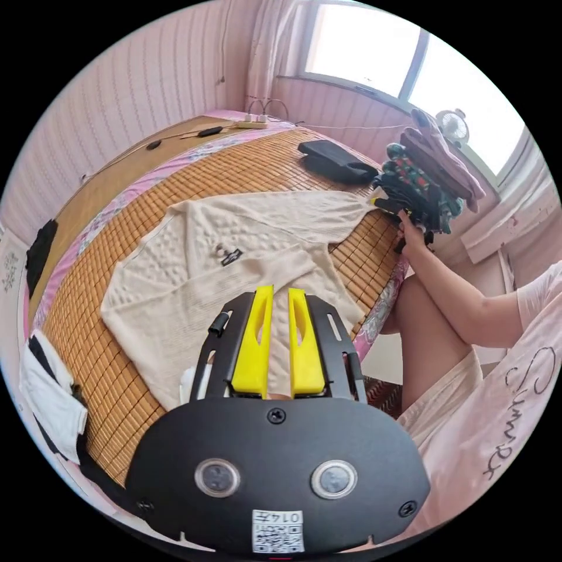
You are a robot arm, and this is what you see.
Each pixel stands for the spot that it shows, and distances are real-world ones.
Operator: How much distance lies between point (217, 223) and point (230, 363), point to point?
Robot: 38.3 cm
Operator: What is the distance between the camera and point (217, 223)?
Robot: 37.1 cm
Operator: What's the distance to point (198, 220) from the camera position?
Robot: 35.8 cm
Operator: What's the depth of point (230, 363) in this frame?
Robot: 6.7 cm
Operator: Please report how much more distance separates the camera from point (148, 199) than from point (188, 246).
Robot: 6.3 cm
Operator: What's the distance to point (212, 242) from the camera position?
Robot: 35.5 cm
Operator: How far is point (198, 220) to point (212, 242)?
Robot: 7.7 cm
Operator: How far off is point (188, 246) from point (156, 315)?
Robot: 17.2 cm
